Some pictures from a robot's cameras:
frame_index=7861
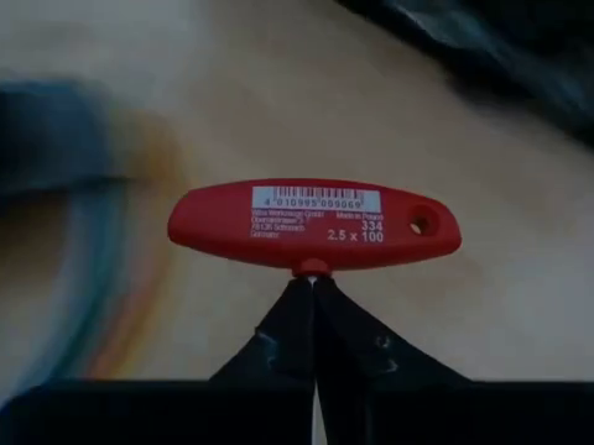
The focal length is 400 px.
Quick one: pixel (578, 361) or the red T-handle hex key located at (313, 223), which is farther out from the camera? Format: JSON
{"answer": "pixel (578, 361)"}
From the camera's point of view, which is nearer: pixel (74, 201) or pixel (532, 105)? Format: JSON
{"answer": "pixel (74, 201)"}
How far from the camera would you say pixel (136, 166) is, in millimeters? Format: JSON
{"answer_mm": 203}
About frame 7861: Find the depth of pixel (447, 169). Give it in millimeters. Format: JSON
{"answer_mm": 231}
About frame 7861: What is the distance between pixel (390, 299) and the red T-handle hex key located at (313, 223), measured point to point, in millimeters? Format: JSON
{"answer_mm": 92}
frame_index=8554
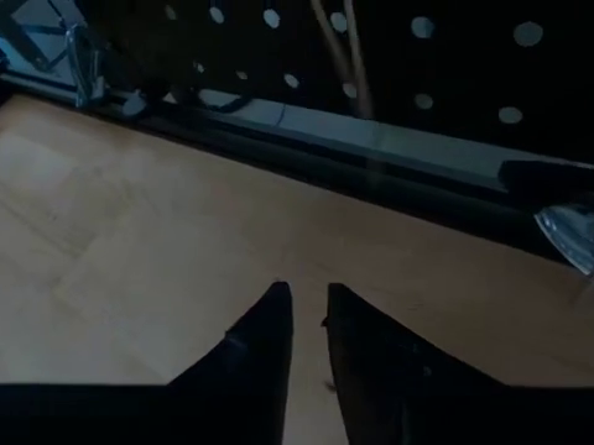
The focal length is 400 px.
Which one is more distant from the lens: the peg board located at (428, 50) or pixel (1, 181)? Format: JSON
{"answer": "pixel (1, 181)"}
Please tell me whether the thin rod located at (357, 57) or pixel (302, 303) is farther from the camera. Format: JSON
{"answer": "pixel (302, 303)"}
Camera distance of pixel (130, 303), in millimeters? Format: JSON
{"answer_mm": 223}
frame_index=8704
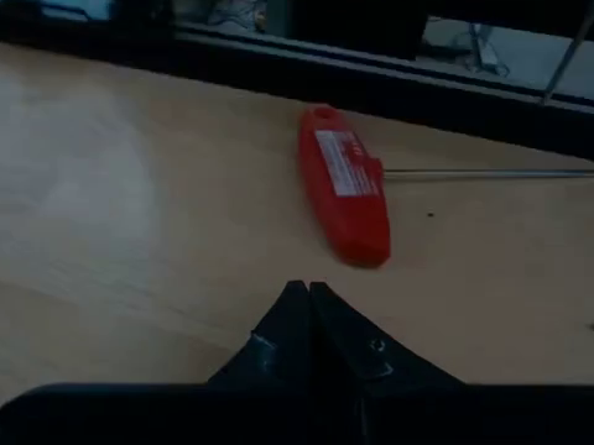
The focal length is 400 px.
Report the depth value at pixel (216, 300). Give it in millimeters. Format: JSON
{"answer_mm": 115}
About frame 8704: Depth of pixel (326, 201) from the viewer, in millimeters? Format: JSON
{"answer_mm": 133}
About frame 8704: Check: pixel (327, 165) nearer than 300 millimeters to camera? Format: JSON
{"answer": true}
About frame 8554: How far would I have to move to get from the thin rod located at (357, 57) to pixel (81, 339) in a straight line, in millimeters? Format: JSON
{"answer_mm": 205}
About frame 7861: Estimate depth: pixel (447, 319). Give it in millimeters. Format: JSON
{"answer_mm": 182}
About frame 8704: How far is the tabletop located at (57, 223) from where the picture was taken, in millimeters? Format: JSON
{"answer_mm": 128}
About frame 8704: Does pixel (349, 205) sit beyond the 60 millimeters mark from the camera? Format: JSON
{"answer": true}
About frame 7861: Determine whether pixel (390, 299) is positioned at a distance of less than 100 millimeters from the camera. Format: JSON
{"answer": false}
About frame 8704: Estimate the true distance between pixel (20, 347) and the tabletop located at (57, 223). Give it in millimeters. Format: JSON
{"answer_mm": 44}
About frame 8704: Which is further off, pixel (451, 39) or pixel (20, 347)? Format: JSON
{"answer": "pixel (451, 39)"}
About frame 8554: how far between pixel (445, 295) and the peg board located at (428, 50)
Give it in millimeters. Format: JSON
{"answer_mm": 100}
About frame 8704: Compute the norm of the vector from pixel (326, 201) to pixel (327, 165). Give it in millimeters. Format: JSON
{"answer_mm": 16}
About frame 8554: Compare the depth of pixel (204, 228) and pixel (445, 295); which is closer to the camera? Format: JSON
{"answer": "pixel (445, 295)"}
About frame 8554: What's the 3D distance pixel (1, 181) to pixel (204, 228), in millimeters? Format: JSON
{"answer_mm": 221}
